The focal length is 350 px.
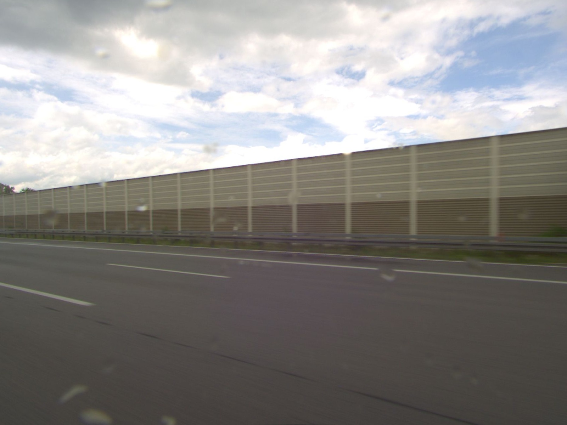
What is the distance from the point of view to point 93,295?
7.34 m

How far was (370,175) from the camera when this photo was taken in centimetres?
2109

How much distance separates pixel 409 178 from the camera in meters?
19.7

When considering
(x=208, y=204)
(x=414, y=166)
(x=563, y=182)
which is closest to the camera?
(x=563, y=182)

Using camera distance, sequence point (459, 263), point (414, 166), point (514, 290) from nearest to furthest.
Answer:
point (514, 290) → point (459, 263) → point (414, 166)

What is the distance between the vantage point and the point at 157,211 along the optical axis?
107 ft

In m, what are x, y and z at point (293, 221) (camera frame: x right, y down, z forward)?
(0.72, 0.59, 24.05)

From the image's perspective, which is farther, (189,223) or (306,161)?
(189,223)

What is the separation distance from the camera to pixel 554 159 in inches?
630

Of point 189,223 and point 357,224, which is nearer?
point 357,224

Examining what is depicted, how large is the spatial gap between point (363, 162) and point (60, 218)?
39.3 meters

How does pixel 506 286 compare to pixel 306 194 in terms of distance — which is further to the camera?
pixel 306 194

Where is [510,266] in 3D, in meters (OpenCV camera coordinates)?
(8.10, 1.84, 12.12)

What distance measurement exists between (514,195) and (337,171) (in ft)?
32.1

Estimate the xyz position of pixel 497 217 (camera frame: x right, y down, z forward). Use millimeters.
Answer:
(10766, 268, 17187)

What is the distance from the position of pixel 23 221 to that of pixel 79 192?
51.9ft

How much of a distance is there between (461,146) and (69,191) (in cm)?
4225

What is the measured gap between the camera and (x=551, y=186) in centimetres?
1607

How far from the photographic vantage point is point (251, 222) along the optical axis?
26199 mm

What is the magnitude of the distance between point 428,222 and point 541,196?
17.2 feet

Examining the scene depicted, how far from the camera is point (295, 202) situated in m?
24.0

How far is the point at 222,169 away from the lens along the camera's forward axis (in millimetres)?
28072

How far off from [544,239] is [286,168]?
51.4ft
